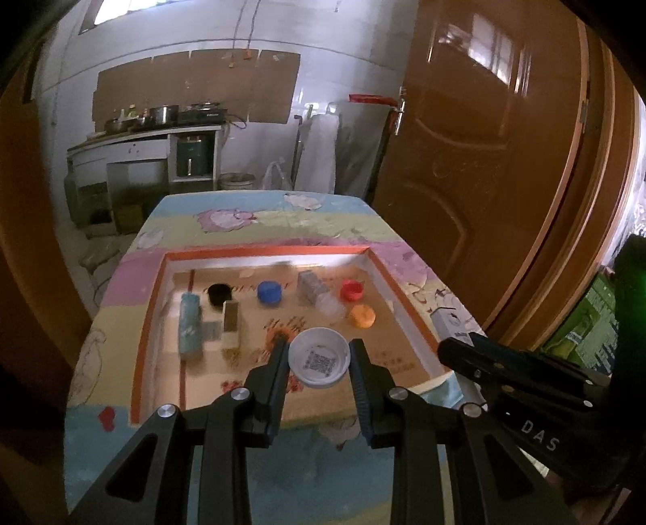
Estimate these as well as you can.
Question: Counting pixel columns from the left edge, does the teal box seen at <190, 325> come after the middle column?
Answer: no

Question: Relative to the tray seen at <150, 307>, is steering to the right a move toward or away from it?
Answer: away from

